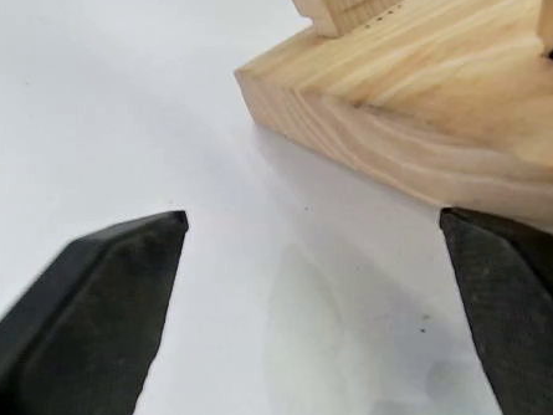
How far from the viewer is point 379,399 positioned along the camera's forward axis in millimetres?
119

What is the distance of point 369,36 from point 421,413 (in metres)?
0.14

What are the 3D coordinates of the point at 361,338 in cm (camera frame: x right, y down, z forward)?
(2.9, 4.5, 12.9)

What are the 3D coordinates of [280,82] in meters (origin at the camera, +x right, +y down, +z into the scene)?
(0.002, -0.050, 0.149)

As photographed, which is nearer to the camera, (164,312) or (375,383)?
(164,312)

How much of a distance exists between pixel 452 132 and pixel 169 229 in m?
0.07

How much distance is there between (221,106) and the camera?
0.20 meters

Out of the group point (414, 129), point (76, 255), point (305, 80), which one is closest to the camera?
point (76, 255)

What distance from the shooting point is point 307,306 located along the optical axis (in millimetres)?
137

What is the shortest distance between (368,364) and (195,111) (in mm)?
147

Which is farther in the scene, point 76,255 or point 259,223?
point 259,223

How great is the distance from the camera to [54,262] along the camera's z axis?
6.6 cm

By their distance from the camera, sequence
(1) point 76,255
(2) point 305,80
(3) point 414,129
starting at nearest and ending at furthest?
1. (1) point 76,255
2. (3) point 414,129
3. (2) point 305,80

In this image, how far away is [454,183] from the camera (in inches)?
3.62

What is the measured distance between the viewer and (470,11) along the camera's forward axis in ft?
0.41

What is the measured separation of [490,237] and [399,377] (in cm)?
7.0

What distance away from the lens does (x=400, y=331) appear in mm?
129

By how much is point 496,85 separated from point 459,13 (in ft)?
0.18

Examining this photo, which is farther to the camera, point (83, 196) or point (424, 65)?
point (83, 196)

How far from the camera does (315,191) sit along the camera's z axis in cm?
16.4

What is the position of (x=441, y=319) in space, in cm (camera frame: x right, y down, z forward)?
(5.8, 3.9, 13.0)

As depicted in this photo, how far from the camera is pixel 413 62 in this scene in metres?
0.12

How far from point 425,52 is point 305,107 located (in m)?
0.05
